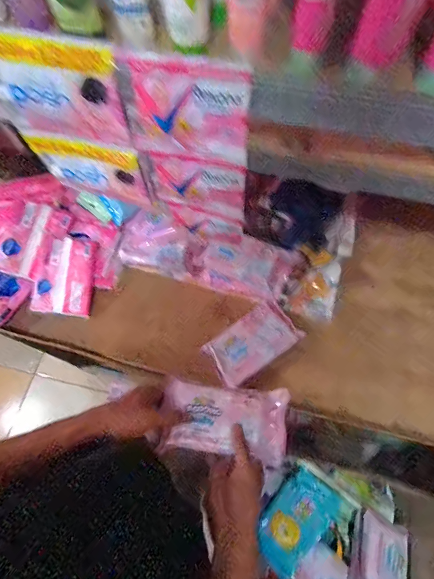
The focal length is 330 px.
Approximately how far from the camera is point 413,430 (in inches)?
24.07

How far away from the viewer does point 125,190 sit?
0.40 m

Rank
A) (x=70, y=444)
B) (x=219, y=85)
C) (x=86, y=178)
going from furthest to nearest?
(x=70, y=444) > (x=86, y=178) > (x=219, y=85)

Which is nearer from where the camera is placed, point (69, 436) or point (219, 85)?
point (219, 85)

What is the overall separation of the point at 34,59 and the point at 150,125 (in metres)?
0.10

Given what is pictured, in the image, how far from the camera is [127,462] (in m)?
0.44

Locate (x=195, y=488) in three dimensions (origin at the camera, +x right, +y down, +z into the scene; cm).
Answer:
(-2.9, 26.9, 44.5)

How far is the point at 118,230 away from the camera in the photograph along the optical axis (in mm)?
710

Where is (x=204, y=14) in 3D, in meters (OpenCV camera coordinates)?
(-0.012, -0.261, 0.312)

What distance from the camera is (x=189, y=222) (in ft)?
1.40

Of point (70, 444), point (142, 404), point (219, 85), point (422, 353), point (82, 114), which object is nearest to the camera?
point (219, 85)

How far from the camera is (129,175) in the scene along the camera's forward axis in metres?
0.37

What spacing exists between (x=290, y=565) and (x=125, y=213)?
75.7 cm

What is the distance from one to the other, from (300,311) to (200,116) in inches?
19.00

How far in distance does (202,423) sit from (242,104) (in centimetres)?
40.6

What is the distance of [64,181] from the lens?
413mm

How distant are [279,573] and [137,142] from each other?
76.1 cm

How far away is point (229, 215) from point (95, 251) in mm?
408

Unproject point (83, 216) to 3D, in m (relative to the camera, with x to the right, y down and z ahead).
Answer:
(-0.289, -0.158, 0.713)

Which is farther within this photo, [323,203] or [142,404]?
[323,203]

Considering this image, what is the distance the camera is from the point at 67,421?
0.44m

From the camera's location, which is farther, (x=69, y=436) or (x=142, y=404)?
(x=142, y=404)

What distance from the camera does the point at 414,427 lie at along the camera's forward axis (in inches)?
24.11
